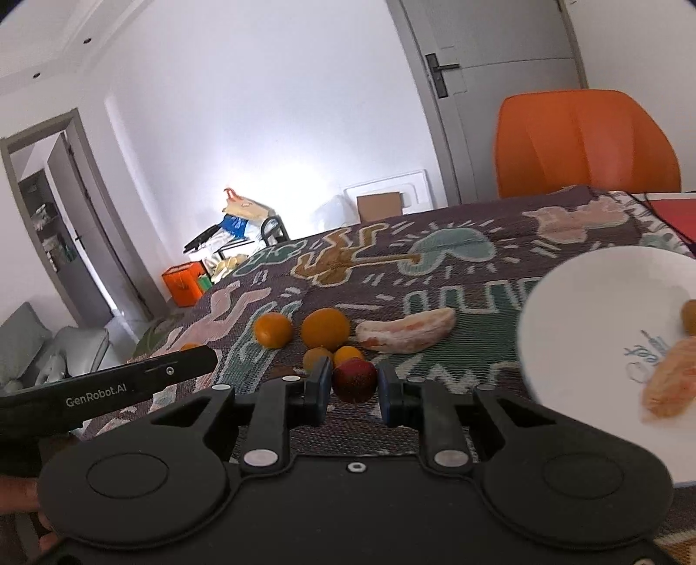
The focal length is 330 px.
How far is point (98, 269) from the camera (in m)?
2.430
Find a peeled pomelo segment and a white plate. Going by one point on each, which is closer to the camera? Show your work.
Peeled pomelo segment: pixel (406, 329), depth ~ 25.1 cm
White plate: pixel (579, 313), depth ~ 19.6 cm
Comparison: 19.6 < 25.1
Answer: white plate
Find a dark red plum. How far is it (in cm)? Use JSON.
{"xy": [353, 379], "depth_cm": 11.9}
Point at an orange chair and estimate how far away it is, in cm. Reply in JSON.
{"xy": [584, 143], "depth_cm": 54.7}
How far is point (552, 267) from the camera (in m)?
0.276
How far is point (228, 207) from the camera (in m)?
1.854
